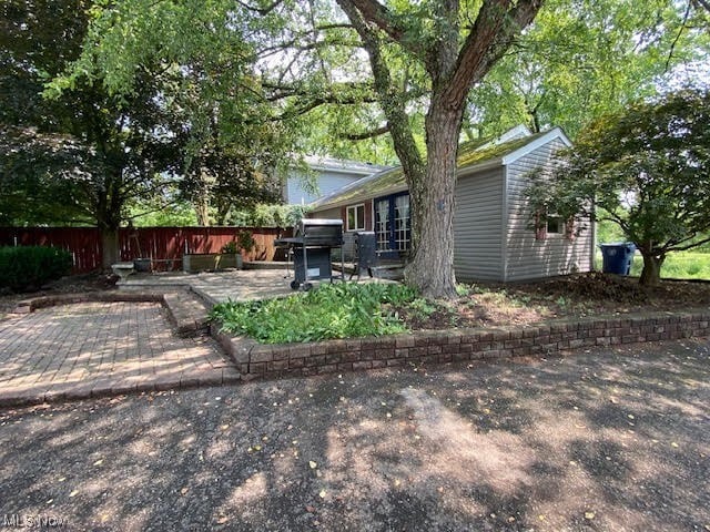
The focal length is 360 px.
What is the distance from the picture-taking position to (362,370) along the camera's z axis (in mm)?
3594

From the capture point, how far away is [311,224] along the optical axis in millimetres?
5871

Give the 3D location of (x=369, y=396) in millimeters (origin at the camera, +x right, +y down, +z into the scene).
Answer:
(129, 1121, 3084)

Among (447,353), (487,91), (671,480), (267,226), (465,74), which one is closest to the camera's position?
(671,480)

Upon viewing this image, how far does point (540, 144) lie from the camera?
8578 millimetres

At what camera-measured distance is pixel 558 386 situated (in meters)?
3.32

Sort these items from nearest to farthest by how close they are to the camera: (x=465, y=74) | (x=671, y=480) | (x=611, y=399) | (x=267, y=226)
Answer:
(x=671, y=480), (x=611, y=399), (x=465, y=74), (x=267, y=226)

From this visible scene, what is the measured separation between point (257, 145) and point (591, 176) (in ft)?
24.7

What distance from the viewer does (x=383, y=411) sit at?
9.27 feet

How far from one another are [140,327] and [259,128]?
5196 millimetres

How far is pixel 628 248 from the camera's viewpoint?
9.39 m

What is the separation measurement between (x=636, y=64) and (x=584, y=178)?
5197 millimetres

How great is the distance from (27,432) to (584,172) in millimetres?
8321

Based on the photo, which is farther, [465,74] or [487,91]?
[487,91]

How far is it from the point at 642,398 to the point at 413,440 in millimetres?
2197

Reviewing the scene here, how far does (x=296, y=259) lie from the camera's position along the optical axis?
248 inches

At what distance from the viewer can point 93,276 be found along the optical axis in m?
10.1

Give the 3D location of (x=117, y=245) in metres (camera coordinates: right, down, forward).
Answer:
(-7.01, -0.60, 10.56)

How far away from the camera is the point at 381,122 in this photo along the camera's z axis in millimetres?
9984

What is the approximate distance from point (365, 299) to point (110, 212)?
8933 millimetres

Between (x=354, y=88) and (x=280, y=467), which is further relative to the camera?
(x=354, y=88)

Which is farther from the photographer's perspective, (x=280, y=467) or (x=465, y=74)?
(x=465, y=74)

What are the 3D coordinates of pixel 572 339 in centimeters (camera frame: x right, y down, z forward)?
(264, 89, 435)
